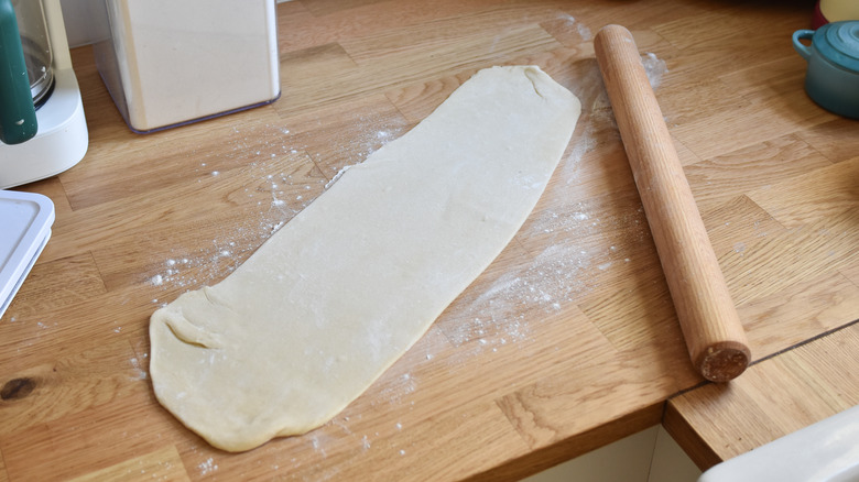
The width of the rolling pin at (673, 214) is 45 mm.
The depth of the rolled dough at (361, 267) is 1093 mm.
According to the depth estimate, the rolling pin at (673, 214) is 1118 mm from the camera.
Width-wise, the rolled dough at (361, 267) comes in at 150 mm.
